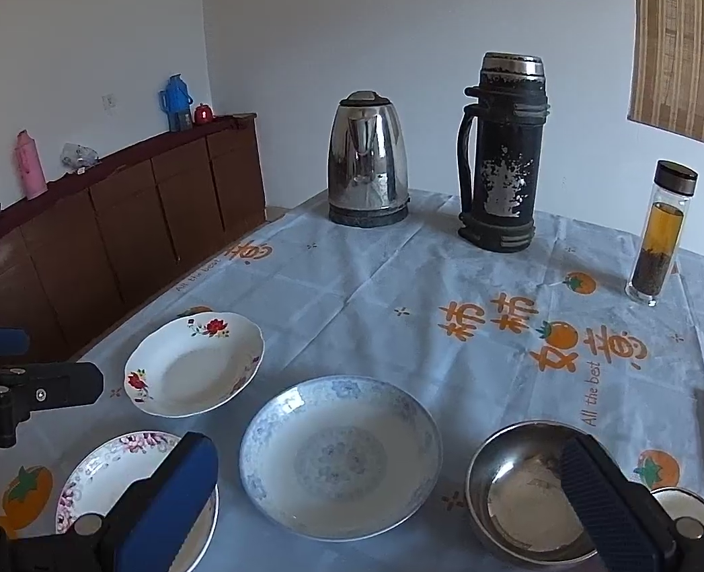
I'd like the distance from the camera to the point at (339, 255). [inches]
27 in

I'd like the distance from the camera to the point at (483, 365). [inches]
18 in

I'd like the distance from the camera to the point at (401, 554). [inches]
11 in

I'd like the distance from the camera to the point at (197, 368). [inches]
19 in

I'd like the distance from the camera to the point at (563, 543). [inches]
9 in

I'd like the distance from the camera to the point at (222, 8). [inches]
88 in

